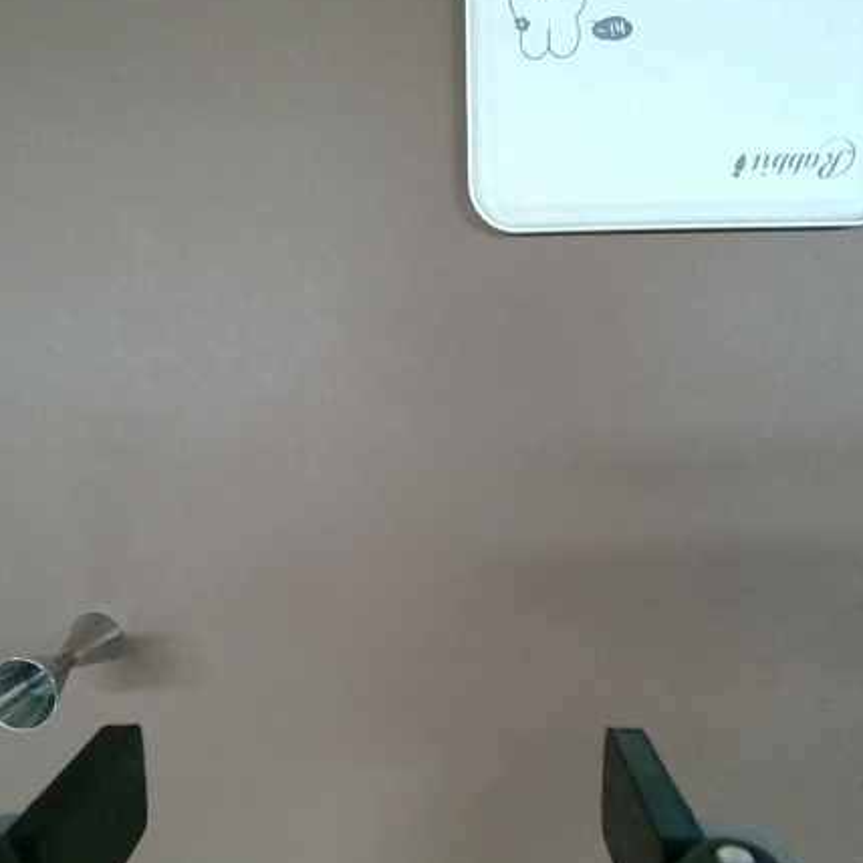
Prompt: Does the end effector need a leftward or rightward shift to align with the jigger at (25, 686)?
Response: From what I can see, left.

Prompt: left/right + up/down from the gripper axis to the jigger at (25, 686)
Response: Move the gripper 25 centimetres to the left and 10 centimetres down.

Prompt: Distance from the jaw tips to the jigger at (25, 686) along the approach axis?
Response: 34 centimetres along the approach axis.

